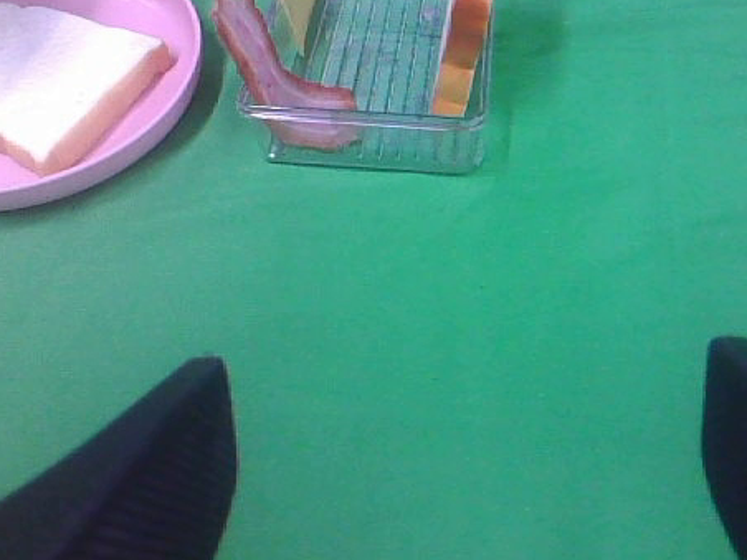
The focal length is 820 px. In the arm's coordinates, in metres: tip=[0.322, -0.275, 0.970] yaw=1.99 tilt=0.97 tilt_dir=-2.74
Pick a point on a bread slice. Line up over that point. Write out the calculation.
Bread slice: pixel (32, 83)
Spot straight below the gripper: below the picture
Error right in the picture ≈ -0.225 m
Error up in the picture ≈ 0.274 m
Picture right, in the arm's axes = (cos(yaw), sin(yaw)) = (cos(1.99), sin(1.99)) = (-0.407, 0.913)
Picture up, in the arm's axes = (-sin(yaw), cos(yaw)) = (-0.913, -0.407)
Move = error right × picture right + error up × picture up = -0.225 × (-0.407, 0.913) + 0.274 × (-0.913, -0.407) = (-0.159, -0.317) m
Target = tip + move = (0.322, -0.275) + (-0.159, -0.317) = (0.163, -0.592) m
Length of the move = √((-0.159)² + (-0.317)²) = 0.355 m
Lined up already (within 0.02 m)? 0.355 ≥ 0.02, so no
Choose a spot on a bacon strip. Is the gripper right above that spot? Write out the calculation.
Bacon strip: pixel (237, 17)
Spot straight below the gripper: below the picture
Error right in the picture ≈ -0.103 m
Error up in the picture ≈ 0.276 m
Picture right, in the arm's axes = (cos(yaw), sin(yaw)) = (cos(1.99), sin(1.99)) = (-0.407, 0.913)
Picture up, in the arm's axes = (-sin(yaw), cos(yaw)) = (-0.913, -0.407)
Move = error right × picture right + error up × picture up = -0.103 × (-0.407, 0.913) + 0.276 × (-0.913, -0.407) = (-0.210, -0.206) m
Target = tip + move = (0.322, -0.275) + (-0.210, -0.206) = (0.112, -0.481) m
Length of the move = √((-0.210)² + (-0.206)²) = 0.294 m
Lined up (within 0.02 m)? 0.294 ≥ 0.02, so no
